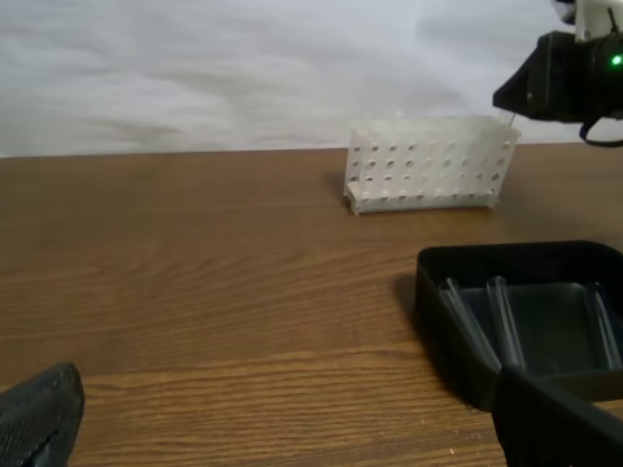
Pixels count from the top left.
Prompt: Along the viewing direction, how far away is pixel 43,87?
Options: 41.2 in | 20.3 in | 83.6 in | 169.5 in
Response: 20.3 in

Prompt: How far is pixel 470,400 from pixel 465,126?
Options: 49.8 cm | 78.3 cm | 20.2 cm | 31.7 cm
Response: 31.7 cm

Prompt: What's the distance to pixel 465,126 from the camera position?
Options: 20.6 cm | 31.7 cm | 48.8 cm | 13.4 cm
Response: 48.8 cm

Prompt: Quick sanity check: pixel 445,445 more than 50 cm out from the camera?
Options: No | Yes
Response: No

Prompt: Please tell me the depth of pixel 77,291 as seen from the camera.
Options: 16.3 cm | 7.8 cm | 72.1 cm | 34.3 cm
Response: 34.3 cm

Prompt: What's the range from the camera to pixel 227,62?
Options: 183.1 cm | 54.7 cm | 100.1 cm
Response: 54.7 cm

